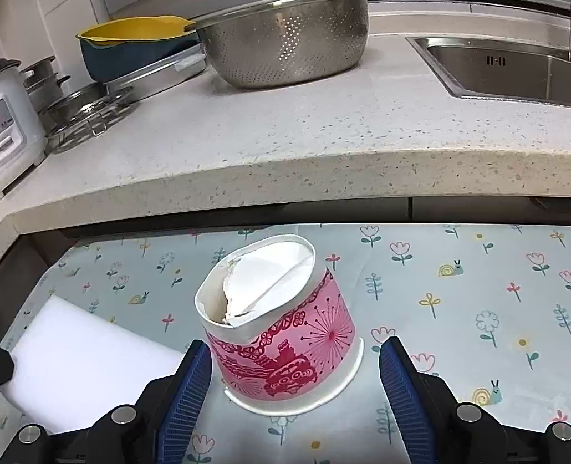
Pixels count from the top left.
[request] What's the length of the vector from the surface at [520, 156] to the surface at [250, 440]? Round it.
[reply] 0.26m
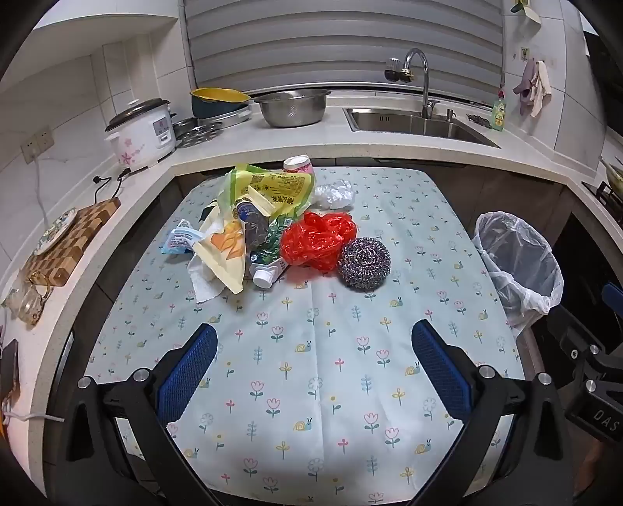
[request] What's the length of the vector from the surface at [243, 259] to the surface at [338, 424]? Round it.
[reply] 0.23m
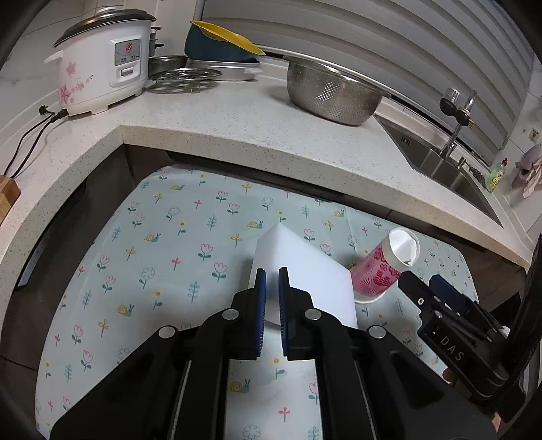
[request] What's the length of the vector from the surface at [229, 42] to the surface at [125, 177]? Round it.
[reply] 0.43m
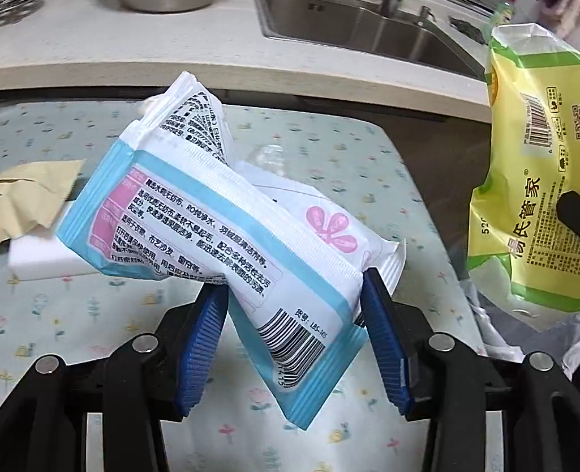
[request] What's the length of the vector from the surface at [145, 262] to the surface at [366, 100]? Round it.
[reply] 0.50m
